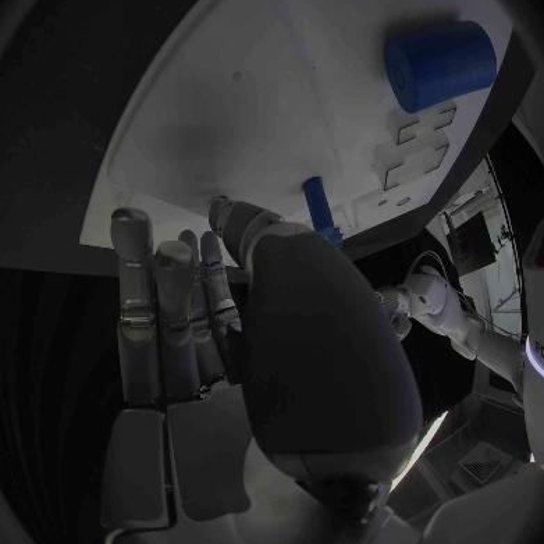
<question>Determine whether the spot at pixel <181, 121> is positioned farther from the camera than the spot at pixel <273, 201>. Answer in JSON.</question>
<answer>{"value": false}</answer>
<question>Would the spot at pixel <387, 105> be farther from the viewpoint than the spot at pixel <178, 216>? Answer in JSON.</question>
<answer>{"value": false}</answer>
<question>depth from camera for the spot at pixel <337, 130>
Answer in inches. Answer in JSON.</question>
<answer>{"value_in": 4.5}</answer>
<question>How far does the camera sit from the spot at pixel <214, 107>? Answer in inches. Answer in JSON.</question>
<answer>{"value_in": 2.7}</answer>
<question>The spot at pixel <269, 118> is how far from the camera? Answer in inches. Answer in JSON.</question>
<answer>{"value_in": 3.3}</answer>
